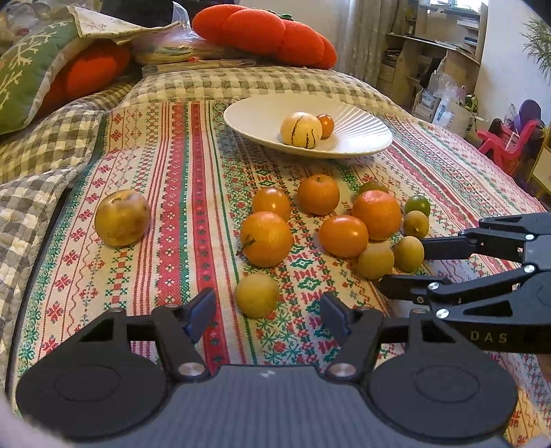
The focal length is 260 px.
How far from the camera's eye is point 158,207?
0.740 feet

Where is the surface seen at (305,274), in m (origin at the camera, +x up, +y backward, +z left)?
(-0.027, -0.180, -0.027)

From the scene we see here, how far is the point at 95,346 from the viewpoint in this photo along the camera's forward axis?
0.061 m

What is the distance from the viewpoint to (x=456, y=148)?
413 millimetres

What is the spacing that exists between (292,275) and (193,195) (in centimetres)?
12.6

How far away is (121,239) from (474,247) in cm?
27.2

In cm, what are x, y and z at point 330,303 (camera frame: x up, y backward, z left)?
(-3.3, -11.8, -3.0)

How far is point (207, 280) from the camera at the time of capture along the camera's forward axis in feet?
0.570

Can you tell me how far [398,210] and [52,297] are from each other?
29.5 cm

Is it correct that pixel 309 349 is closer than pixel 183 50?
Yes

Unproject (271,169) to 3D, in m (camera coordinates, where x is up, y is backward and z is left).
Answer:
(0.073, -0.274, -0.004)

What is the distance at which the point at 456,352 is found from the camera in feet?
0.181

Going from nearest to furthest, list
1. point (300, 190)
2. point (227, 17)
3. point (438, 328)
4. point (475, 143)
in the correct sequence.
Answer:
point (438, 328) < point (300, 190) < point (227, 17) < point (475, 143)

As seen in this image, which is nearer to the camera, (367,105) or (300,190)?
(300,190)

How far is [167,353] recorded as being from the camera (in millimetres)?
66

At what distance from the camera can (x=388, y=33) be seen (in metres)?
1.621

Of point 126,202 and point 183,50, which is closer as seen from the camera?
point 126,202

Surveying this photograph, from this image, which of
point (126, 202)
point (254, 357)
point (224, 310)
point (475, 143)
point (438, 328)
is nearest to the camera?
point (438, 328)

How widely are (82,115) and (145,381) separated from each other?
381 millimetres

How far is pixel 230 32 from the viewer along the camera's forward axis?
1.306ft

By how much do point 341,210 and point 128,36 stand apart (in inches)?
21.72

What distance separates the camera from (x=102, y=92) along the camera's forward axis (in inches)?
15.63

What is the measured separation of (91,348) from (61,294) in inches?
5.60
